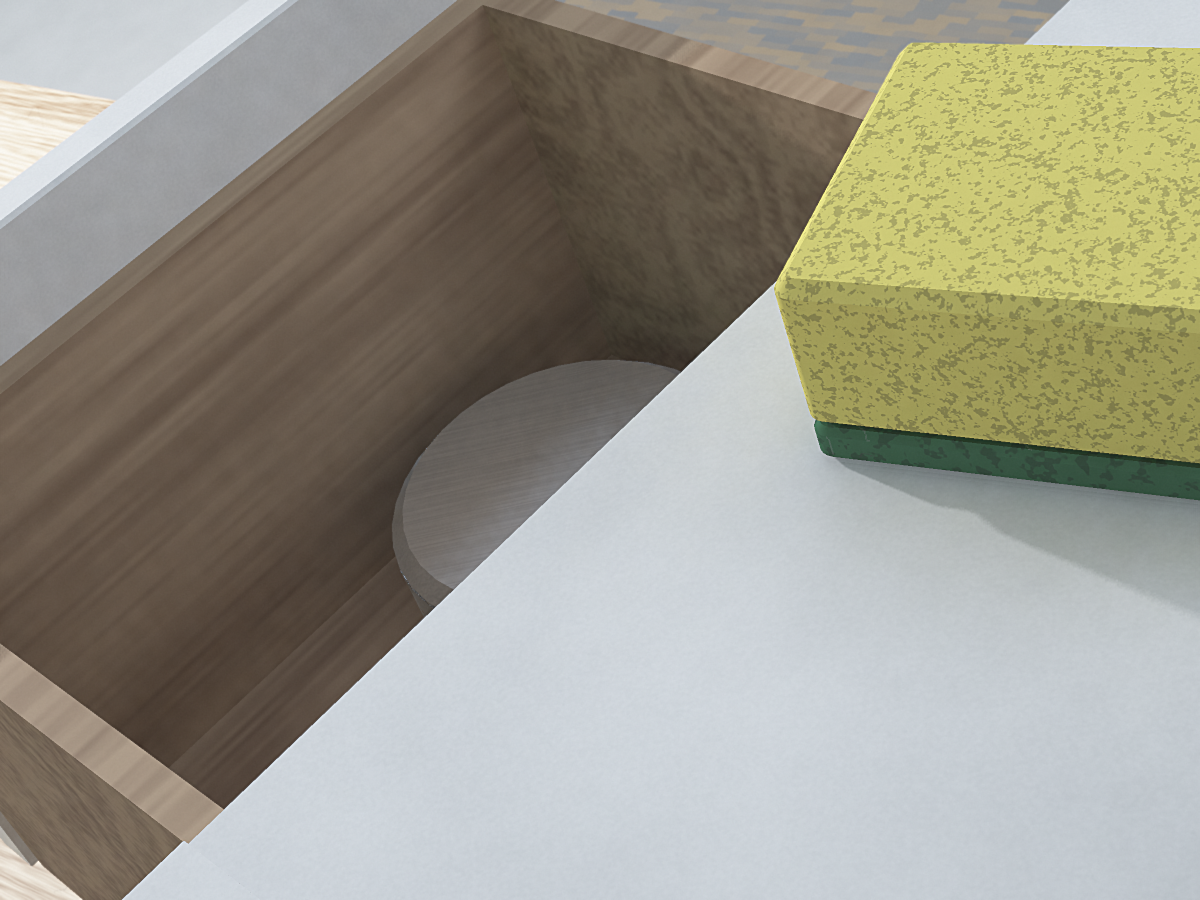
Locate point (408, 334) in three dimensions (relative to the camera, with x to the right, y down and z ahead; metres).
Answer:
(-0.046, -0.028, 0.525)

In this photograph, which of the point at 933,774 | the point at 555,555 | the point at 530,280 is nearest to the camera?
the point at 933,774

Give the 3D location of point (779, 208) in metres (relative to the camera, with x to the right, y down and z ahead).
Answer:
(0.039, -0.053, 0.476)

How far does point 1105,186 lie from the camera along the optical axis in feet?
0.920

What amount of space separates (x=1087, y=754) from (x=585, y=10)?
0.908 feet

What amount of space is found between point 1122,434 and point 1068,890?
62 millimetres

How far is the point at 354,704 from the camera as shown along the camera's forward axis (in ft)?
0.976

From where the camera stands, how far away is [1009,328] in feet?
0.892

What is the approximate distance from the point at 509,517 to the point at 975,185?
0.733 feet

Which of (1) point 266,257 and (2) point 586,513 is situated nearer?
(2) point 586,513

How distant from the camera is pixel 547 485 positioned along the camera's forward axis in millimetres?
498

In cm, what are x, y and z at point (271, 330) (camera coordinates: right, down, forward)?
(-7.5, -2.7, 49.4)

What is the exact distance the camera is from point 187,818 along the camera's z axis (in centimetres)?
35.0

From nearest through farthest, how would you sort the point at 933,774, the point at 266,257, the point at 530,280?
1. the point at 933,774
2. the point at 266,257
3. the point at 530,280

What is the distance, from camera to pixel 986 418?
0.937ft

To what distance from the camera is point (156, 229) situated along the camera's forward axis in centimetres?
47.2

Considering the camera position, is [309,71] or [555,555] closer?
[555,555]

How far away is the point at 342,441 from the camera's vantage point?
1.710 ft

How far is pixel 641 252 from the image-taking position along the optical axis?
0.532 m

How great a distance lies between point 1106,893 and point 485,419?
0.966ft

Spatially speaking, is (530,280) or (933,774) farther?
(530,280)

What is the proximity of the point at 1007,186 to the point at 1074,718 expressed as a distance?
71 mm

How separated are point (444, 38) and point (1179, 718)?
0.963ft
